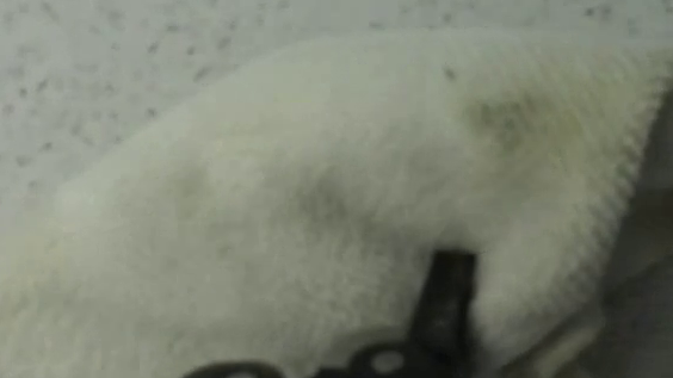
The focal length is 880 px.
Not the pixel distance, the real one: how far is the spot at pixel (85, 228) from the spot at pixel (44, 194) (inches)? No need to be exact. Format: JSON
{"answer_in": 1}
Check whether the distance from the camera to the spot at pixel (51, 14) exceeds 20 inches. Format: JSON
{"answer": false}
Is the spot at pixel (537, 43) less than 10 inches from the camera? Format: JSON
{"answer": true}
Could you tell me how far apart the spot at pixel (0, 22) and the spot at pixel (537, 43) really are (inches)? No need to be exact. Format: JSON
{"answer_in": 4}
